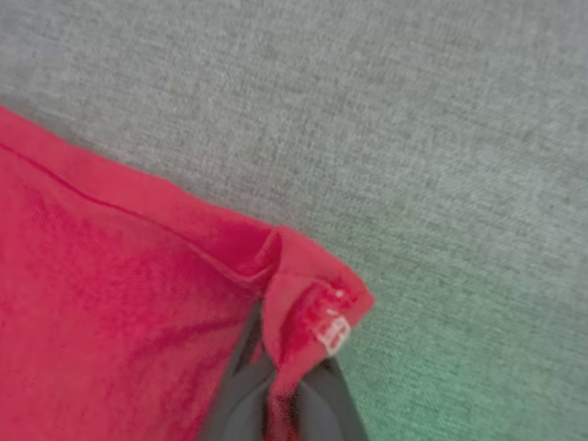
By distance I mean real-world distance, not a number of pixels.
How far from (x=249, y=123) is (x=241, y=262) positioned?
36mm

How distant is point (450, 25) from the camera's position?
0.366 feet

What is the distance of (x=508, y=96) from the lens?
11.0 centimetres

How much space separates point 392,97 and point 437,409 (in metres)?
0.08

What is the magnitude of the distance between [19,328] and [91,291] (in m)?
0.02

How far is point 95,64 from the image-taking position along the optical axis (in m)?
0.11

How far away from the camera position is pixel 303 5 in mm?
110

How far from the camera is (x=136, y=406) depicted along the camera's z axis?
0.314ft

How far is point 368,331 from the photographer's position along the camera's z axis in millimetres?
103

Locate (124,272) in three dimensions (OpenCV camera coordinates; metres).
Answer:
(-0.041, 0.013, 0.098)

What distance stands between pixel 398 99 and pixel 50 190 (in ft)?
0.30

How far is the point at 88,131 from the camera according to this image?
10.4 centimetres

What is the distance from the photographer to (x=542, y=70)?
0.11 m

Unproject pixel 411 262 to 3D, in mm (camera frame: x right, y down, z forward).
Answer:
(29, 11, 105)

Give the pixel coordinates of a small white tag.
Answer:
(335, 329)
